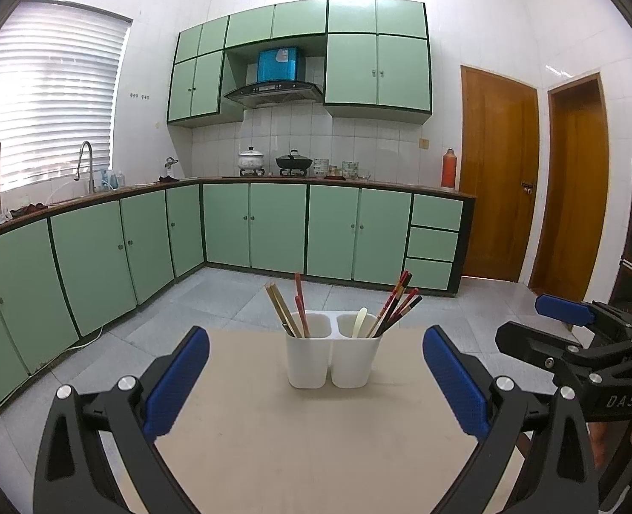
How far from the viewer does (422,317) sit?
1.583 meters

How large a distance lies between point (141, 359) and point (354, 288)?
1542 mm

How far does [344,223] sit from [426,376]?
1.500 m

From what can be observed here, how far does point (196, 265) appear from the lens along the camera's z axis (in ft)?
7.026

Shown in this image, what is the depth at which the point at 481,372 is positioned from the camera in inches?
3.04

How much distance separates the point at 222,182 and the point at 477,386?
2.179 m

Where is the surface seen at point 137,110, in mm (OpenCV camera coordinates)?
(-1562, -1285, 1620)

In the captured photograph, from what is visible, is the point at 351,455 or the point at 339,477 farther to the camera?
the point at 351,455

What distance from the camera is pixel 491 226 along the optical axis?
2076mm

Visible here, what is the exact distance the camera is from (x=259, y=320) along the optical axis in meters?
1.507

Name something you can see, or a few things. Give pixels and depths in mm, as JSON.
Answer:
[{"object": "chopsticks", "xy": [393, 304], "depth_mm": 356}, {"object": "table", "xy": [298, 446], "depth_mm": 302}, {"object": "white two-cup holder", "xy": [334, 353], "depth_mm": 395}, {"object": "counter", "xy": [372, 187], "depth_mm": 1731}]

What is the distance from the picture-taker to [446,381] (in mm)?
89

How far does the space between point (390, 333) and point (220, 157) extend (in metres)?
2.562

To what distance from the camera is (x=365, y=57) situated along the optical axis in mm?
1497

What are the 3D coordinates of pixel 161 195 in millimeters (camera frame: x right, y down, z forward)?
(-1088, -432, 1571)

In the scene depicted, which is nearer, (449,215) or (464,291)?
(449,215)

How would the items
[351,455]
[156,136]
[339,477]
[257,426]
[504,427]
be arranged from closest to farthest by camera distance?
[504,427] → [339,477] → [351,455] → [257,426] → [156,136]

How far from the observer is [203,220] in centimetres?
213.3
